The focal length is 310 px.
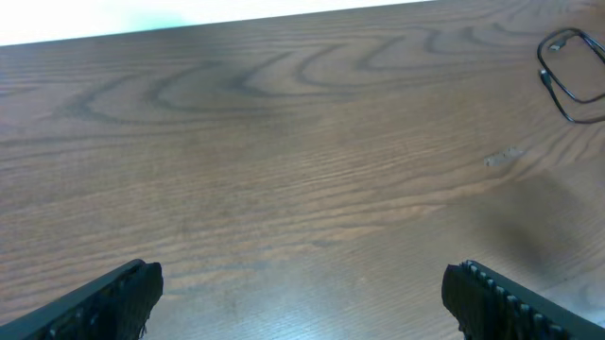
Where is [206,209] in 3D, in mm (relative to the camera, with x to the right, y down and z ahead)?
(-121, 48, 379)

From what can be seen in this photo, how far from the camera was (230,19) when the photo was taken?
45.0 cm

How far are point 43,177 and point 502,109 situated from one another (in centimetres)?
67.2

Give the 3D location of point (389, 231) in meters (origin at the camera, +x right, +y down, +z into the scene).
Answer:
(0.117, 0.085, 0.422)

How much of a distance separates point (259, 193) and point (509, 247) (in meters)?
0.379

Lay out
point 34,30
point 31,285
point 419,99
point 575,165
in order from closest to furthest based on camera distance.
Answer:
point 31,285, point 34,30, point 419,99, point 575,165

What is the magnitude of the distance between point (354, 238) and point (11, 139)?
42.7cm

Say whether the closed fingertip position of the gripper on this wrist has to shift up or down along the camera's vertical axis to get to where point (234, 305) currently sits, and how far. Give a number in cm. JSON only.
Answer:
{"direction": "down", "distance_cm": 12.5}

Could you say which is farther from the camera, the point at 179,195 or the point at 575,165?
the point at 575,165

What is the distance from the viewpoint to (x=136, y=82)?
1.309ft

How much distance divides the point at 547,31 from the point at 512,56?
4.72 inches

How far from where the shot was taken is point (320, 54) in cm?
47.1

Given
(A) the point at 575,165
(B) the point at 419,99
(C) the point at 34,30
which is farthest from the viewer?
(A) the point at 575,165

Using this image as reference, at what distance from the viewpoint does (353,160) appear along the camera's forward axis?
438 mm

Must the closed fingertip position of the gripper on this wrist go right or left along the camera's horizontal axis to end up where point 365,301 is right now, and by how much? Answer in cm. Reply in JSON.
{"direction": "right", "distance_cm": 7.8}

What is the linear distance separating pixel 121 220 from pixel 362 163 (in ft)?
1.033

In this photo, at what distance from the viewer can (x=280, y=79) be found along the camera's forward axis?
0.445m

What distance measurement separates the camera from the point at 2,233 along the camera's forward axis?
1.074 ft

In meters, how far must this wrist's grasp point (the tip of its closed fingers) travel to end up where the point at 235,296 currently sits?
0.300

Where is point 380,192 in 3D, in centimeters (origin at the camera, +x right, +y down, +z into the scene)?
(10.7, 3.1, 43.4)

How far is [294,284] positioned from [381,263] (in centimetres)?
12.0

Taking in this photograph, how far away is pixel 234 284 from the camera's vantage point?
364 millimetres

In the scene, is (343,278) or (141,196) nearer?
(141,196)

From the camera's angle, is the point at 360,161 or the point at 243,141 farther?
the point at 360,161

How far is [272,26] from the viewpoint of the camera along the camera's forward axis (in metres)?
0.465

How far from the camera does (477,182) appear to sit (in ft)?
1.553

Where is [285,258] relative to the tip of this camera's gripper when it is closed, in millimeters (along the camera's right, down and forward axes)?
(-22, 76, 289)
